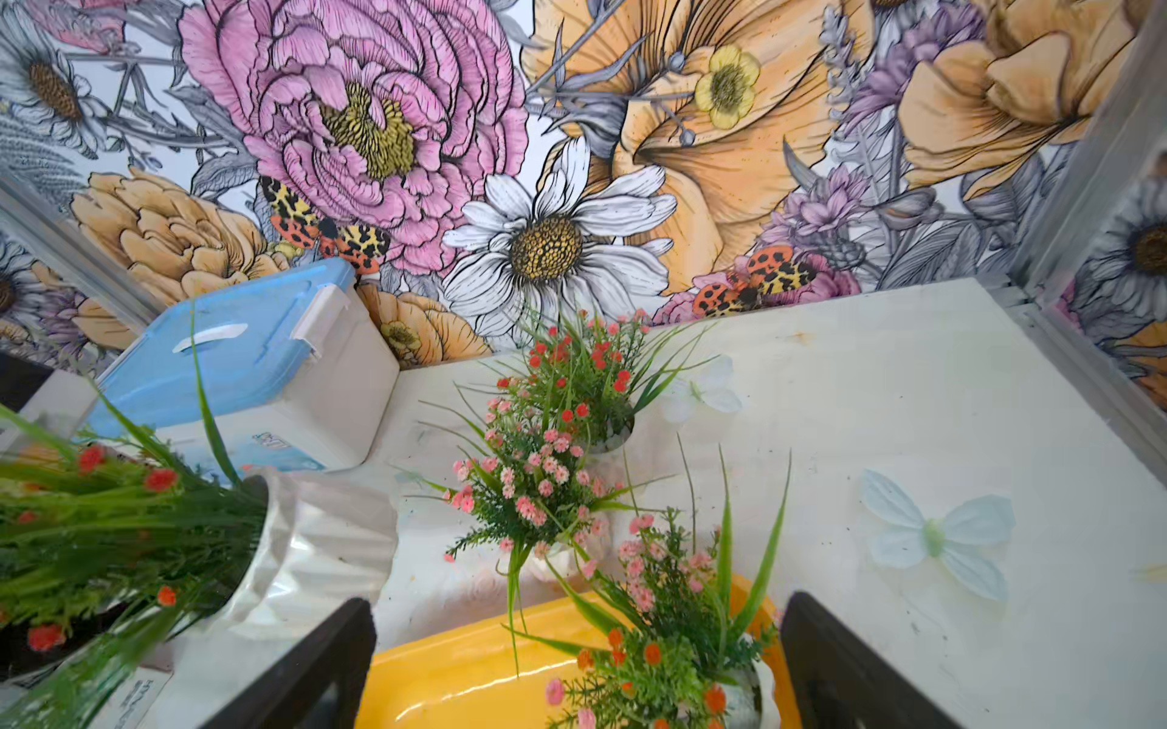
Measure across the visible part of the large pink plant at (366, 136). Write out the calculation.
True size ≈ 31.4 cm
Endpoints: (245, 136), (526, 136)
Apparent size = 526 − 245 = 281 px
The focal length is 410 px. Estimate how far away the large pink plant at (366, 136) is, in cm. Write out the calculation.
Depth = focal length × true size ÷ apparent size = 410 × 31.4 ÷ 281 = 45.8 cm
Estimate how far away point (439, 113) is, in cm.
42.6
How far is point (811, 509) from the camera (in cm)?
37.4
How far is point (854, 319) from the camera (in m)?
0.491
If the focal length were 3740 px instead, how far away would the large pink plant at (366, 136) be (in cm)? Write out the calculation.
Depth = focal length × true size ÷ apparent size = 3740 × 31.4 ÷ 281 = 417.9 cm
